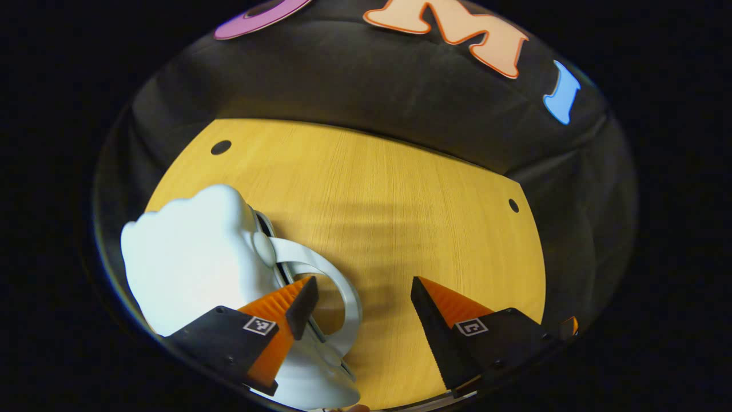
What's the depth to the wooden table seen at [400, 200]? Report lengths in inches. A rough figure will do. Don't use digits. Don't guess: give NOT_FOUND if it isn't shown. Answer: thirteen inches
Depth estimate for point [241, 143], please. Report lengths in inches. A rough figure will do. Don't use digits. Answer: twelve inches
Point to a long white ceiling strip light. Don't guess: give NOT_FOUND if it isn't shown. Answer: NOT_FOUND
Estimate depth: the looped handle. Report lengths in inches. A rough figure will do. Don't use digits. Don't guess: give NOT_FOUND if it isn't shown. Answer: seven inches
